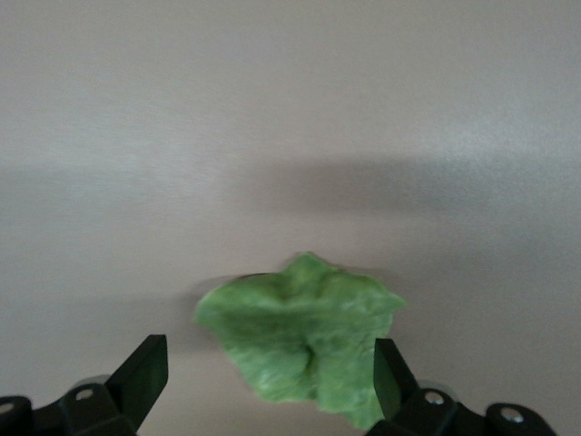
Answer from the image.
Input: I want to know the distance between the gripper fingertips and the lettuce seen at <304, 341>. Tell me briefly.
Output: About 4.7 centimetres.
